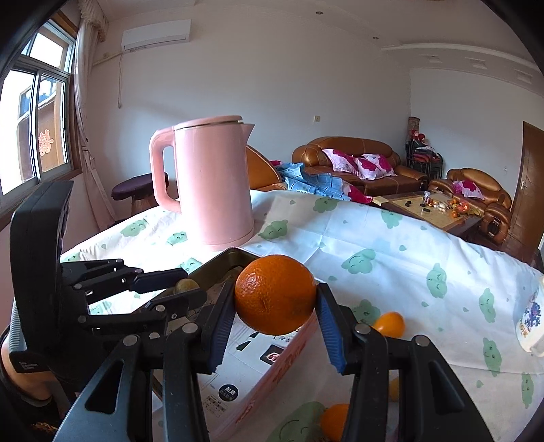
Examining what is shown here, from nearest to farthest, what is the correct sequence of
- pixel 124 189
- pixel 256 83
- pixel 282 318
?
1. pixel 282 318
2. pixel 124 189
3. pixel 256 83

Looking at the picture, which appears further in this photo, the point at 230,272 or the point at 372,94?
the point at 372,94

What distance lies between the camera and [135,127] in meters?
1.700

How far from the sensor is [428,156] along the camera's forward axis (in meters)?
2.784

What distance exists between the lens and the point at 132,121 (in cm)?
165.0

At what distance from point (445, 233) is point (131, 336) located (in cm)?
44.2

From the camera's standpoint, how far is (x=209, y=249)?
363 millimetres

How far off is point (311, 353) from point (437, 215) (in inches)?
66.87

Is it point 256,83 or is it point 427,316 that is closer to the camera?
point 427,316

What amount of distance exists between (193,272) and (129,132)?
2.404 meters

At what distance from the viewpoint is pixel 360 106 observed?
2.739 m

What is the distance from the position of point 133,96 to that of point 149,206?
1.322m

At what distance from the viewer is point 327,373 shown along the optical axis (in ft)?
0.557

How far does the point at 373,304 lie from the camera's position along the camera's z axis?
247mm

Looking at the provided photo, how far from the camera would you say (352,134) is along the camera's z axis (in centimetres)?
289.5

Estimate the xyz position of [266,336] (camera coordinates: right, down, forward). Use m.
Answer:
(-0.009, 0.113, 0.213)

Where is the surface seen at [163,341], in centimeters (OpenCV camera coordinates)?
(-4.6, 4.5, 6.9)

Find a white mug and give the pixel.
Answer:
(532, 320)
